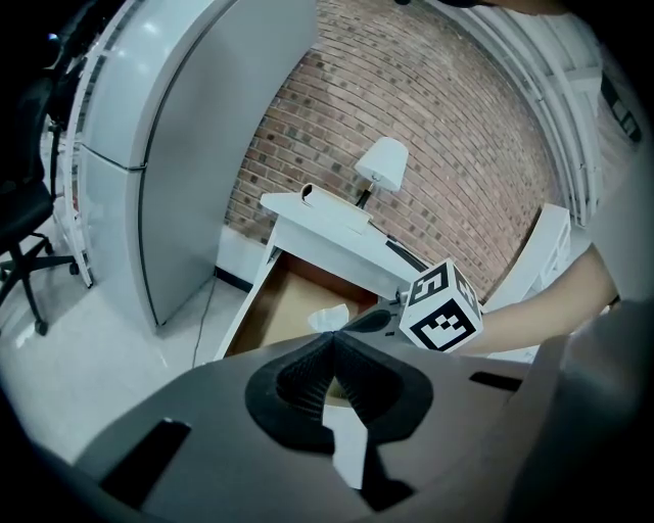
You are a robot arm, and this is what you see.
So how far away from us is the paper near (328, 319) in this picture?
As far as I can tell, the paper near (328, 319) is 258 millimetres from the camera.

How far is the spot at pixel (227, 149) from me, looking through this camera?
The distance between the camera and the spot at pixel (227, 149) comes out to 466 millimetres.

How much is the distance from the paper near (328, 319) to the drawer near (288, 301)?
The distance from the paper near (328, 319) to the drawer near (288, 301) is 163 millimetres.

